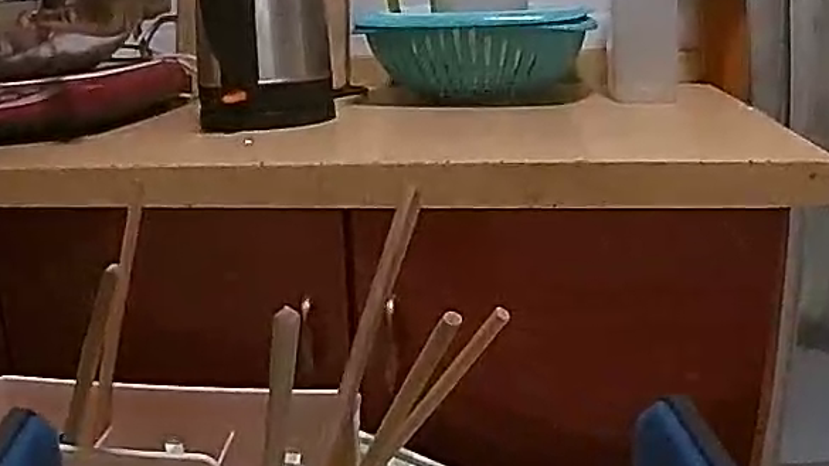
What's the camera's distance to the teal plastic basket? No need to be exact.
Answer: 0.96 m
